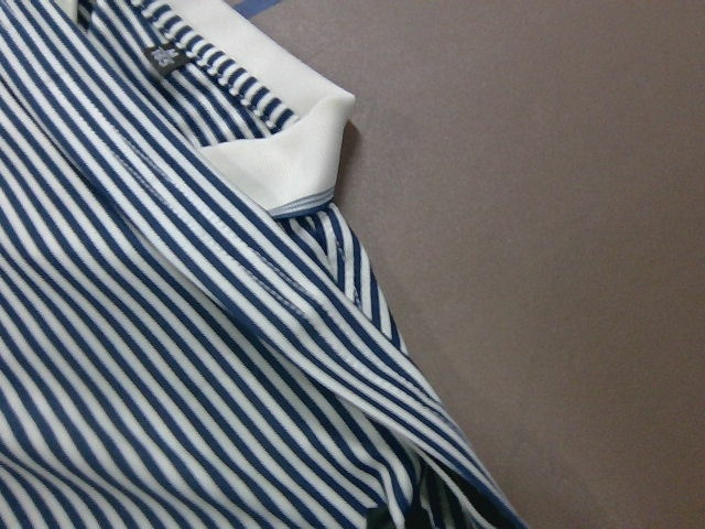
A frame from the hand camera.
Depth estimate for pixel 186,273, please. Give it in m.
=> Roughly 0.17 m from the viewpoint.
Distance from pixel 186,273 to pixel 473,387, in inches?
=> About 4 in.
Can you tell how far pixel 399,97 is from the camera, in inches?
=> Close to 8 in.
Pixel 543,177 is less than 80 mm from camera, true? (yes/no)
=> no
